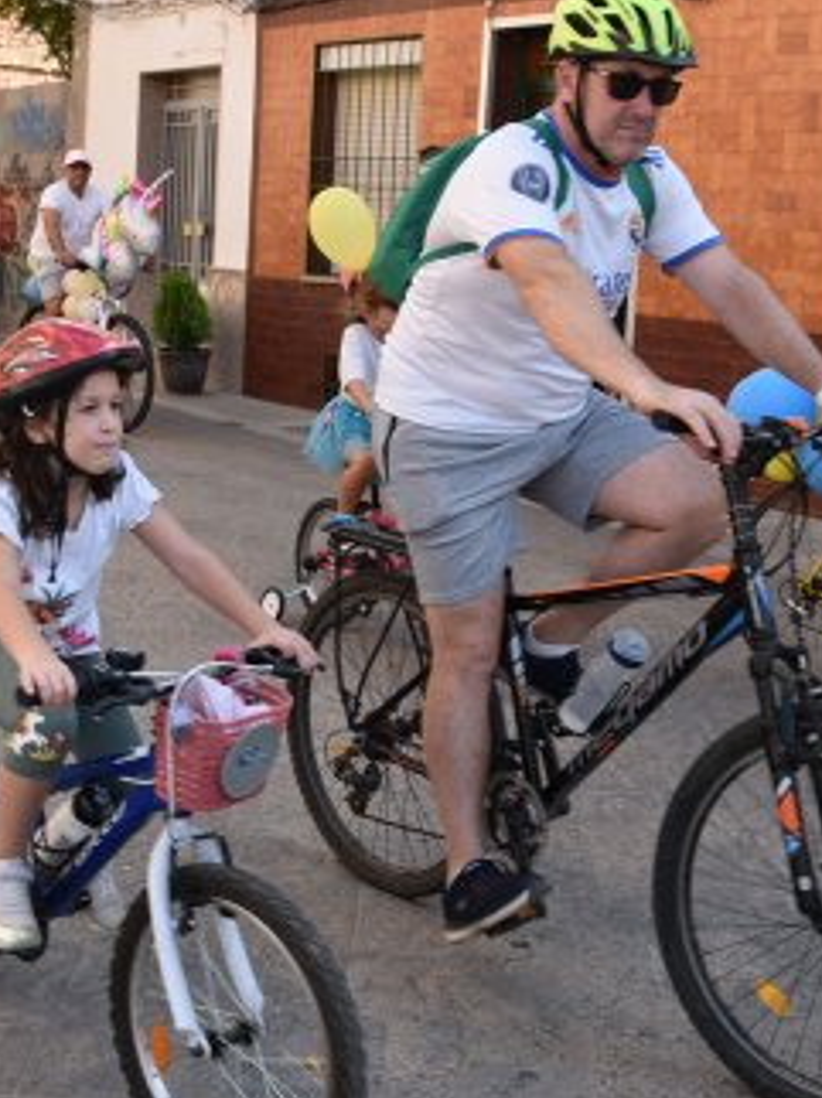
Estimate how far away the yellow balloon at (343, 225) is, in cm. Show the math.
Endpoints: (344, 186), (344, 275)
True size ≈ 37.9 cm
Apparent size = 275 - 186 = 89 px
Focal length ≈ 1730 px
Distance = focal length × true size / apparent size = 1730 × 37.9 / 89 = 736.7 cm
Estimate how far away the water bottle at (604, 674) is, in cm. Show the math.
Endpoints: (644, 634), (560, 725)
True size ≈ 25.2 cm
Apparent size = √((644 - 560)² + (725 - 634)²) = 124 px
Distance = focal length × true size / apparent size = 1730 × 25.2 / 124 = 351.6 cm
